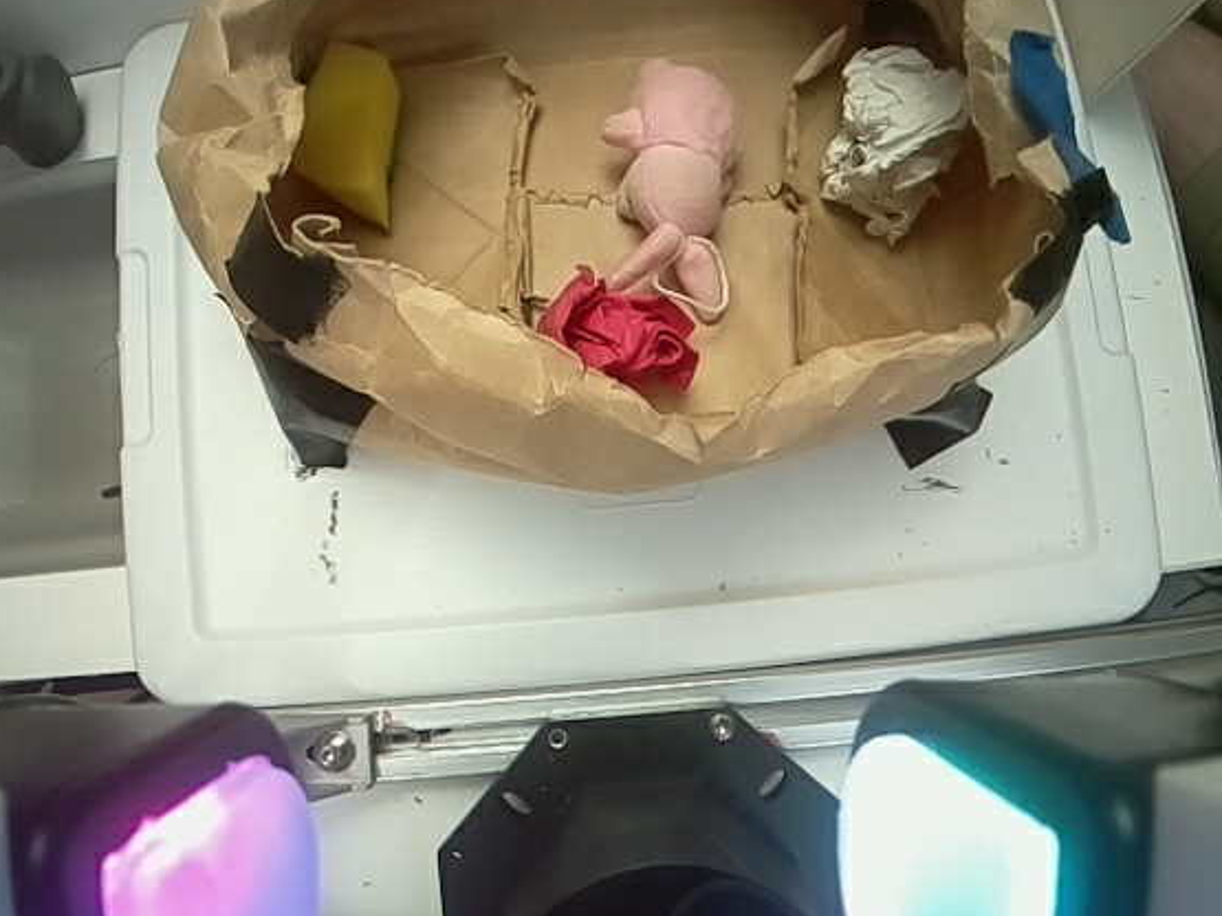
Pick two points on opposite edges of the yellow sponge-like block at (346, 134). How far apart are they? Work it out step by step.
Actual size ≈ 5.9 cm
Opposite edges: (340, 204), (355, 46)
Size in pixels = sqrt((355 - 340)^2 + (204 - 46)^2) = 159 px
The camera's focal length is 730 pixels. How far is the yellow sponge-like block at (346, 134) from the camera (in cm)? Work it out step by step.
Depth = focal length * actual size / size in pixels = 730 * 5.9 / 159 = 27.1 cm
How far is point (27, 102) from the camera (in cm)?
28.3
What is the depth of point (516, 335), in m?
0.162
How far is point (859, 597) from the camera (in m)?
0.268
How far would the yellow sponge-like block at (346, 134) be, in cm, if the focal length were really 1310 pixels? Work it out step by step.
Depth = focal length * actual size / size in pixels = 1310 * 5.9 / 159 = 48.6 cm
